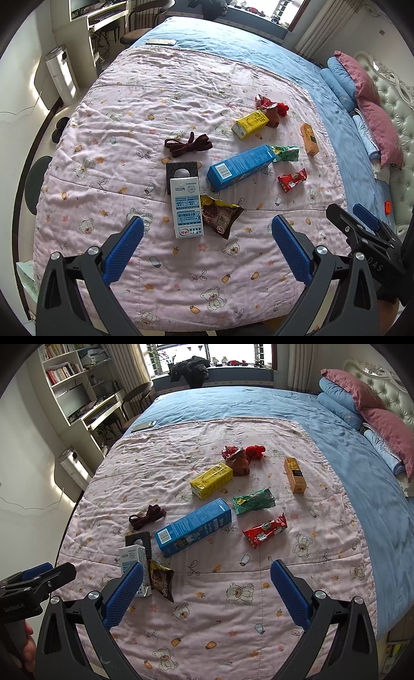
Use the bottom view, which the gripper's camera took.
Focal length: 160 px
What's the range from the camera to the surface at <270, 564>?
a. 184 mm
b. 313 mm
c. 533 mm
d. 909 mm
b.
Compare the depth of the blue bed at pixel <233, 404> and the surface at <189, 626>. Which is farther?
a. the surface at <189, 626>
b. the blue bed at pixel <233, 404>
b.
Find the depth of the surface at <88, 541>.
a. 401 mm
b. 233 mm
a.
